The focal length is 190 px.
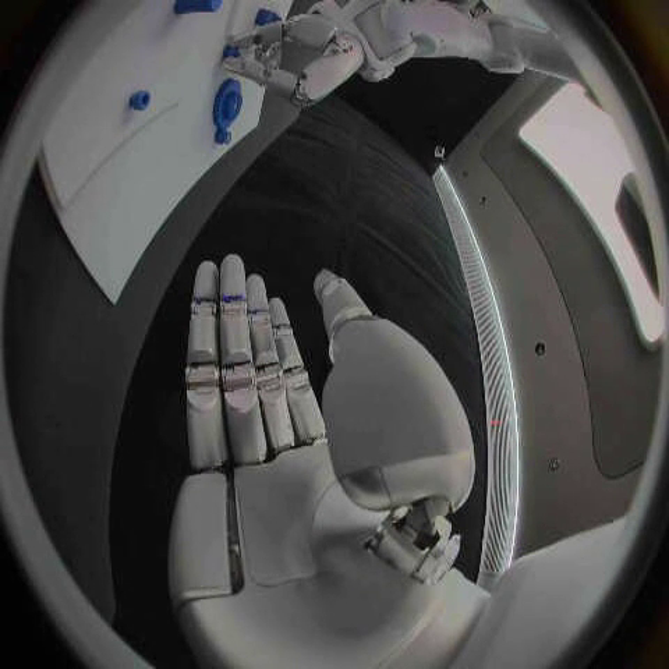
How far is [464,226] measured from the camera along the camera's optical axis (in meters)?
1.808

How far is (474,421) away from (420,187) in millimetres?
2201

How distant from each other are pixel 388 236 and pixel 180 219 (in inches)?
47.92

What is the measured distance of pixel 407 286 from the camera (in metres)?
1.098

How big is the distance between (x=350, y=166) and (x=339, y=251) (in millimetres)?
837

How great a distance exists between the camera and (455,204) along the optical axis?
2015 millimetres

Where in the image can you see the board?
(112, 169)

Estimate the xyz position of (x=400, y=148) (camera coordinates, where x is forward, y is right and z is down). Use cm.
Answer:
(223.8, 110.2, -231.6)

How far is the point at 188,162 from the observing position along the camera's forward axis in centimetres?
15.9

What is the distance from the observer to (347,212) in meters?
1.045

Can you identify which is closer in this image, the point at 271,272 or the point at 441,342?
the point at 271,272

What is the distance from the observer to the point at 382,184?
141.8cm

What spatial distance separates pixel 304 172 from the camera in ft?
3.264

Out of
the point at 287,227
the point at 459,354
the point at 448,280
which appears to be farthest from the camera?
the point at 448,280

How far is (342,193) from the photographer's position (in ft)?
3.572

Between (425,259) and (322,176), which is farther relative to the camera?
(425,259)

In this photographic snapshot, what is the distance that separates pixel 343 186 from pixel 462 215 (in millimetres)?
1826

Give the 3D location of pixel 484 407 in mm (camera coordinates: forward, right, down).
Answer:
(1134, 1215, 461)
